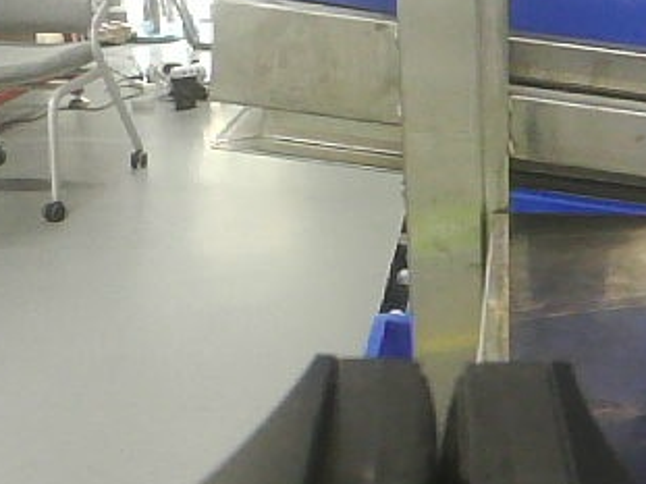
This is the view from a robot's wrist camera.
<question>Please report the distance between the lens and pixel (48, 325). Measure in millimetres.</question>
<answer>2068</answer>
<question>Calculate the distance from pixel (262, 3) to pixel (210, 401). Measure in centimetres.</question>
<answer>121</answer>
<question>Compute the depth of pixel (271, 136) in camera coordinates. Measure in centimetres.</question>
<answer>68</answer>
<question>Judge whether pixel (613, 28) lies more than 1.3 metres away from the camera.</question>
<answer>No</answer>
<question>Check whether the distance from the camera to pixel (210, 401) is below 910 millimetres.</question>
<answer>No</answer>
